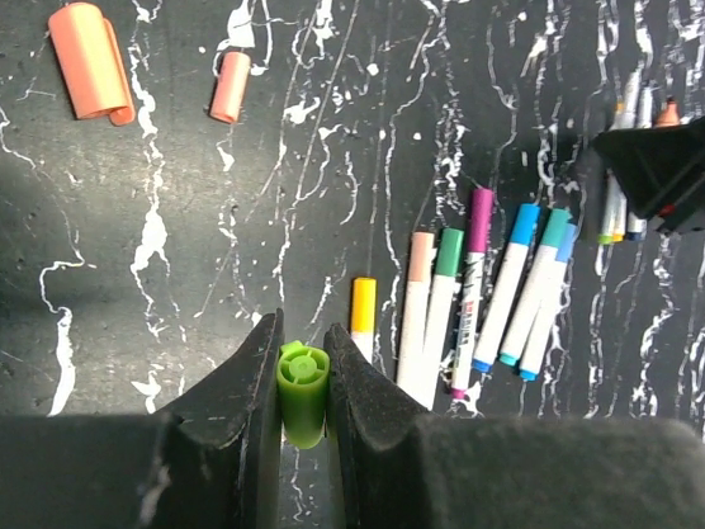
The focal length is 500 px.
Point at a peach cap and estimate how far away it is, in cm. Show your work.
Location: (84, 38)
Opposite edges: (64, 74), (121, 56)
Span in the image = √((121 - 64)² + (74 - 56)²) = 60 px
Actual span ≈ 2.3 cm
Distance from the camera = focal length · actual span / span in the image = 500 · 2.3 / 60 = 19.2 cm
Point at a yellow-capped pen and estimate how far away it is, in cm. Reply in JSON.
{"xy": [363, 315], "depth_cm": 28.4}
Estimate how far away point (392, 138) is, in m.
0.291
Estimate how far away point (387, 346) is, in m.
0.307
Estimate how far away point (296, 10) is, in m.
0.250
